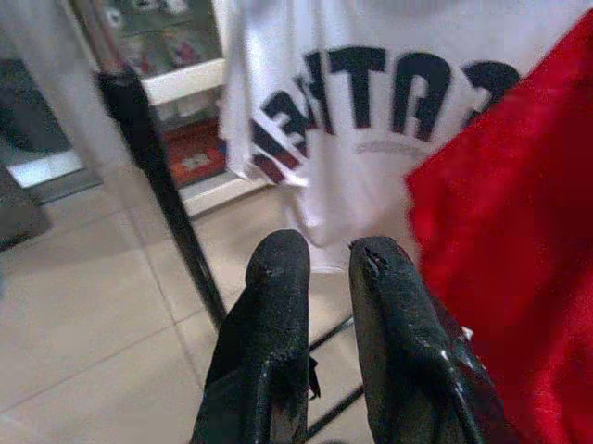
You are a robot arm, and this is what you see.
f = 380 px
Which one is more distant from the lens: the spot at pixel (424, 17) or the spot at pixel (102, 18)?
A) the spot at pixel (424, 17)
B) the spot at pixel (102, 18)
A) the spot at pixel (424, 17)
Which one is more distant from the lens: the spot at pixel (344, 140) or the spot at pixel (416, 331)?
A) the spot at pixel (416, 331)
B) the spot at pixel (344, 140)
B) the spot at pixel (344, 140)
Which one is more distant from the lens: the spot at pixel (431, 250) or the spot at pixel (413, 299)?
A) the spot at pixel (431, 250)
B) the spot at pixel (413, 299)
A) the spot at pixel (431, 250)
For this image, determine the depth of the spot at pixel (363, 134).
A) 245 mm
B) 486 mm
B) 486 mm
